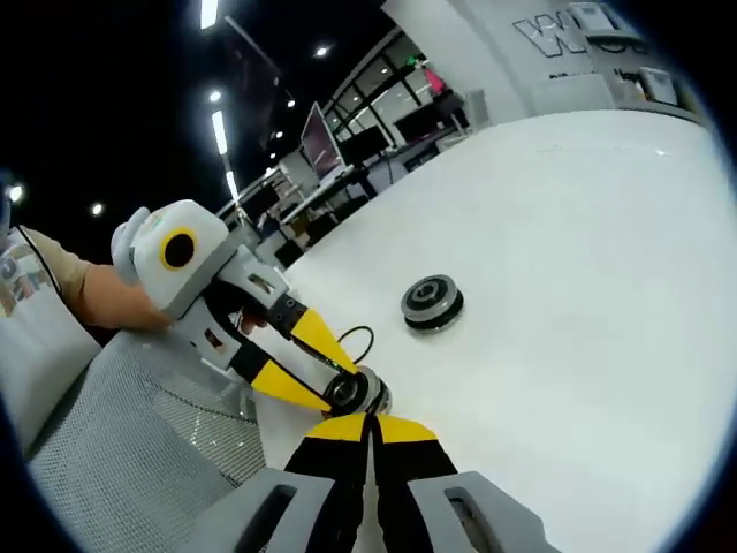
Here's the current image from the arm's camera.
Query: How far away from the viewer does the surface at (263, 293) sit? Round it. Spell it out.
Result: Fifteen centimetres.
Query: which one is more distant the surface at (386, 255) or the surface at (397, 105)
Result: The surface at (397, 105).
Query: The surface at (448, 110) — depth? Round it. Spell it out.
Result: One hundred fifty-nine centimetres.
